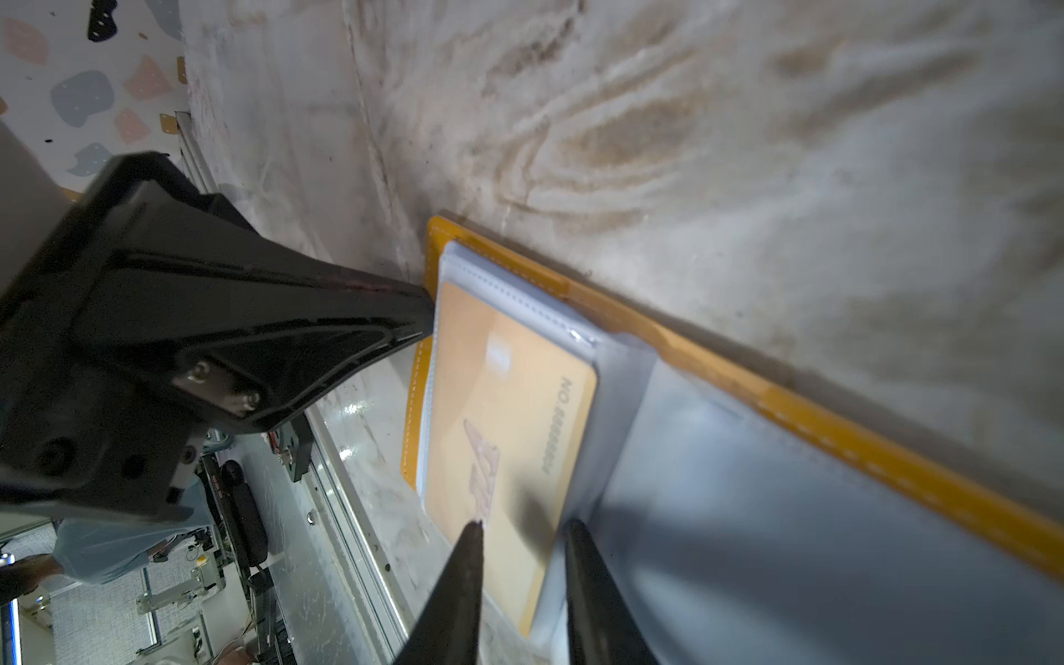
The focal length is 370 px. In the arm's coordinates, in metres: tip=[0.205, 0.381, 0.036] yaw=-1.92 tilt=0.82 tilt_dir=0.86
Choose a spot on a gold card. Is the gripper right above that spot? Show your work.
Gold card: at (506, 414)
Going straight down, the gripper lands at: (524, 537)
Error right in the picture ≈ -0.006 m
Error up in the picture ≈ 0.030 m
Picture right, in the arm's axes = (cos(yaw), sin(yaw)) = (cos(-1.92), sin(-1.92)) = (-0.342, -0.940)
Picture up, in the arm's axes = (-sin(yaw), cos(yaw)) = (0.940, -0.342)
Move = error right × picture right + error up × picture up = -0.006 × (-0.342, -0.940) + 0.030 × (0.940, -0.342) = (0.030, -0.005) m
Target = tip + move = (0.205, 0.381) + (0.030, -0.005) = (0.235, 0.376) m
Length of the move = √(0.030² + (-0.005)²) = 0.030 m
Lined up (within 0.02 m)? 0.030 ≥ 0.02, so no
